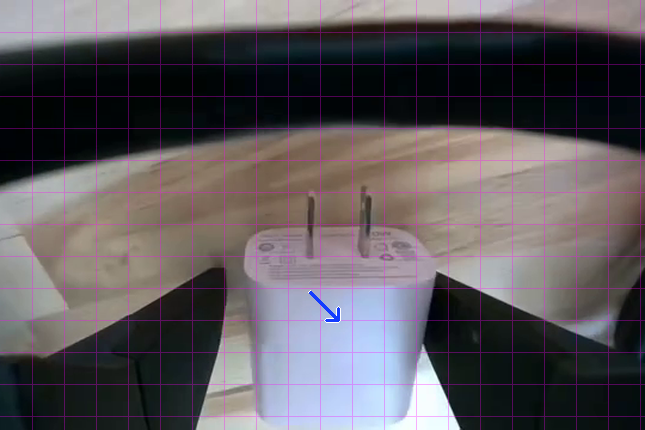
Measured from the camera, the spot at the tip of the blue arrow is 8.4 cm away.
